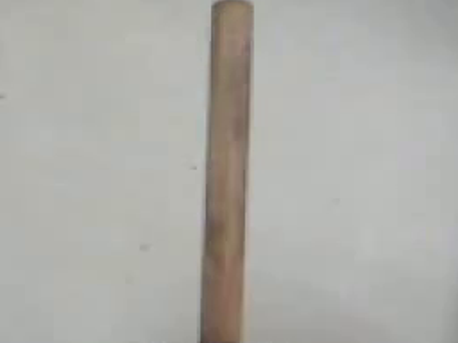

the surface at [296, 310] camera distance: 22.4 cm
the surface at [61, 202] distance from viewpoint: 25.4 cm
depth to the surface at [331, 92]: 22.8 cm
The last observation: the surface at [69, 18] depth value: 26.0 cm
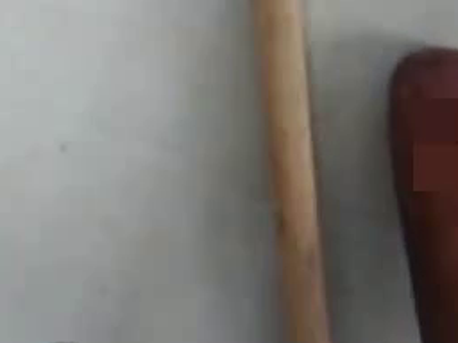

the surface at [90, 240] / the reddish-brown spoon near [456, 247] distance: 5.6 cm
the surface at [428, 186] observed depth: 13.2 cm
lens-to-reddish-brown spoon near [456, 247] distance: 13.4 cm
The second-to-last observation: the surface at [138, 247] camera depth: 24.3 cm
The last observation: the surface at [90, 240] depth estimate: 13.6 cm
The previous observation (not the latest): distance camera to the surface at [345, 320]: 21.9 cm
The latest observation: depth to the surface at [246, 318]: 14.0 cm
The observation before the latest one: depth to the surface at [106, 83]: 25.2 cm
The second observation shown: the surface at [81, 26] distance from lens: 12.9 cm
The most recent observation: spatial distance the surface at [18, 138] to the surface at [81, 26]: 2.0 cm
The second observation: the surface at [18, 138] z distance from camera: 13.2 cm
